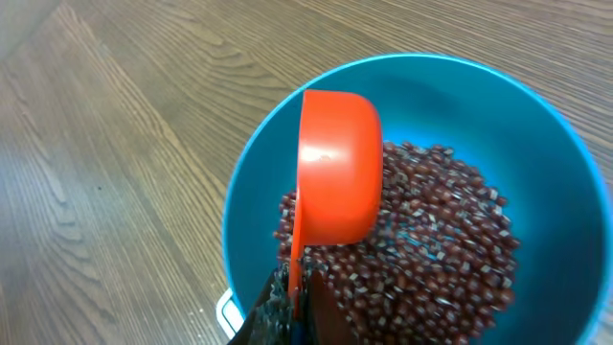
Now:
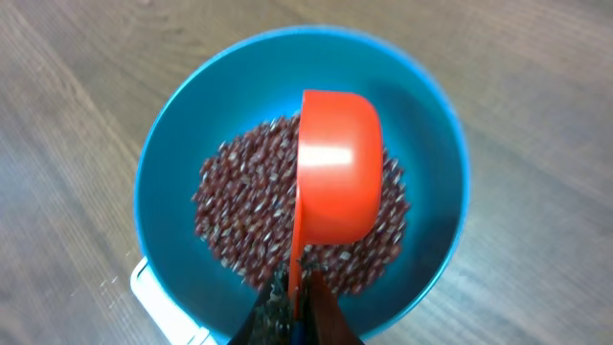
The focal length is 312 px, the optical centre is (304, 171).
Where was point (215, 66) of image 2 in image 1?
[293, 101]
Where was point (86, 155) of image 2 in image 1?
[174, 189]
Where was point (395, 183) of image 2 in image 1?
[498, 215]
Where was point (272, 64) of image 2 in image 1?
hidden
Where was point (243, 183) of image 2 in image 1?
hidden
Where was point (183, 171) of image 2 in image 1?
[264, 207]
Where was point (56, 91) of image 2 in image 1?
[148, 131]
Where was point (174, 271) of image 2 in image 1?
hidden
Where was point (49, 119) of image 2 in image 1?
[143, 156]
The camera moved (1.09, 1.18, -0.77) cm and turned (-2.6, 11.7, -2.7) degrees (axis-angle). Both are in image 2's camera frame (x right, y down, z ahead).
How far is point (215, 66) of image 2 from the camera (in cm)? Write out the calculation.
Match in image 1: (293, 101)
Lens distortion: small
Corrected for the turn = (293, 101) rotated by (2.6, -11.7, 2.7) degrees = (231, 82)
Shift in x = 231 - 215 = 16 px
Pixels from centre = 231 - 304 = -73 px
Depth = (focal length × move right - pixels from centre × move ahead) / shift = (312 × 1.09 - (-73) × (-0.77)) / 16 = (340.08 - 56.21) / 16 = 283.87 / 16 = 17.7 cm
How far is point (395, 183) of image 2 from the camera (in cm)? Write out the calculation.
Match in image 1: (498, 215)
Lens distortion: small
Corrected for the turn = (498, 215) rotated by (2.6, -11.7, 2.7) degrees = (416, 204)
Shift in x = 416 - 395 = 21 px
Pixels from centre = 416 - 304 = 112 px
Depth = (focal length × move right - pixels from centre × move ahead) / shift = (312 × 1.09 - 112 × (-0.77)) / 21 = (340.08 - (-86.24)) / 21 = 426.32 / 21 = 20.3 cm
